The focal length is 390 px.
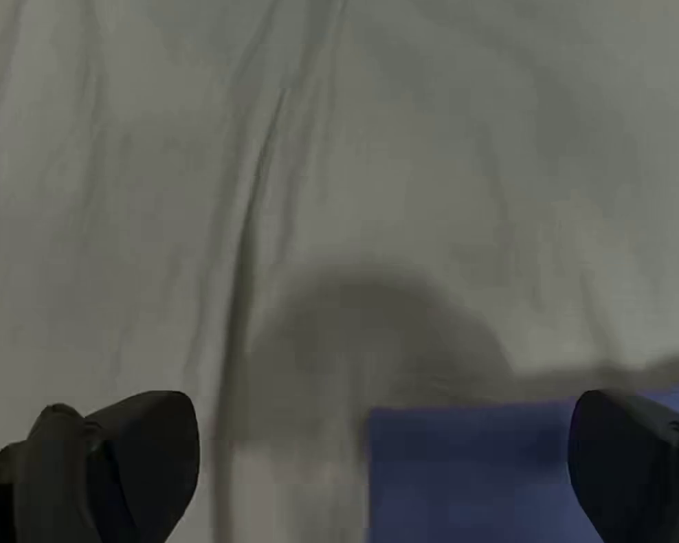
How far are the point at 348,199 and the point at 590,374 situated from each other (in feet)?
0.334

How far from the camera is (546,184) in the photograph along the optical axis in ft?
0.431

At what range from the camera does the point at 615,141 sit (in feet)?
0.452

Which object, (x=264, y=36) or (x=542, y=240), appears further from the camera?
(x=264, y=36)

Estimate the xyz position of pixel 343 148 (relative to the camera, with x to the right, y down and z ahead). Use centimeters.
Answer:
(0.1, -4.4, 13.6)

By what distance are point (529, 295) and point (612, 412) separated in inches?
2.07

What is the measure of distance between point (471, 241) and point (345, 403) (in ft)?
0.216

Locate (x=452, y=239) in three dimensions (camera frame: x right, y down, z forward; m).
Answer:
(0.037, -0.010, 0.126)

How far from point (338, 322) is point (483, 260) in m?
0.051

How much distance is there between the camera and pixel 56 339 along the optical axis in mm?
117

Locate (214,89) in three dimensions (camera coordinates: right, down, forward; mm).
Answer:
(-54, -74, 146)

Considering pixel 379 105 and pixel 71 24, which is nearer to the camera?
pixel 379 105

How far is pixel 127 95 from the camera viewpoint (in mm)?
146

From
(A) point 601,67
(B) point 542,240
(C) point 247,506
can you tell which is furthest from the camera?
(A) point 601,67

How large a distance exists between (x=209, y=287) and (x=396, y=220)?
65 mm

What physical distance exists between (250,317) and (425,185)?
74 millimetres

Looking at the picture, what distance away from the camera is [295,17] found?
0.159 meters

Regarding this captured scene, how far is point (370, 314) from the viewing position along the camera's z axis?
119mm

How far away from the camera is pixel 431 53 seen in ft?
0.495

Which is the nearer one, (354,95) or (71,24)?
(354,95)

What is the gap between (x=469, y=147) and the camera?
0.446 feet

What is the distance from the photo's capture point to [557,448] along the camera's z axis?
3.91 inches

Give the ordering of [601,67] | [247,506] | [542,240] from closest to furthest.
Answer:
[247,506]
[542,240]
[601,67]
